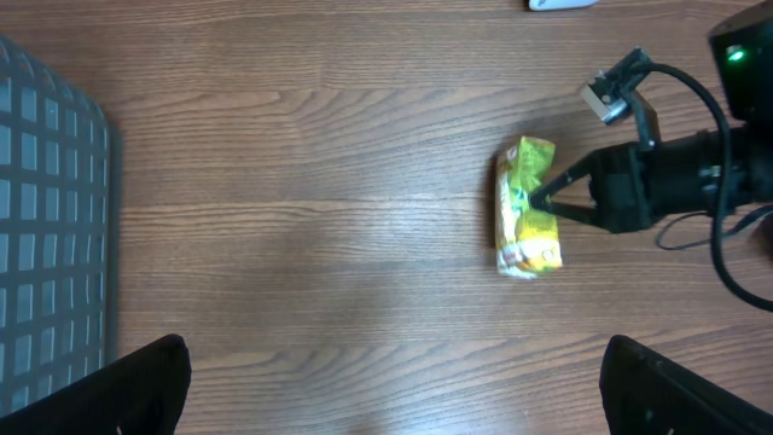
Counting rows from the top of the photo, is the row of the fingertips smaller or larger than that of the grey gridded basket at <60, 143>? Larger.
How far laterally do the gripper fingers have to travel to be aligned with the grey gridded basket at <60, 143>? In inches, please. 10.9 in to the left.
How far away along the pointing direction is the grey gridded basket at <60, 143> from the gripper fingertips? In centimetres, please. ~25.2 cm.
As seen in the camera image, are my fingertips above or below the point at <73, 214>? Below.
